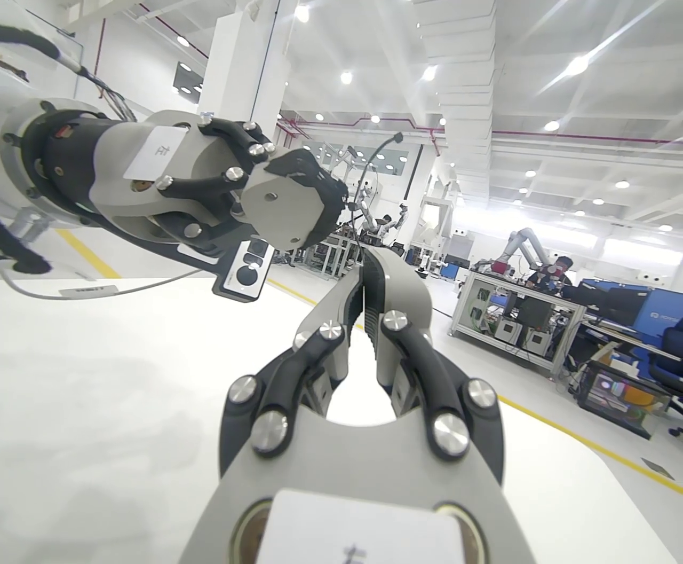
Prompt: How far does the camera sit from the surface at [417, 56]?
A. 2.2m B. 3.9m
Response: B

Prompt: What distance is the surface at [637, 422] from the camera at?
A. 2.1m B. 4.0m
Response: A

Prompt: How far do you reckon the surface at [417, 56] is from the surface at [169, 437]?
A. 3.4m B. 5.2m
Response: B

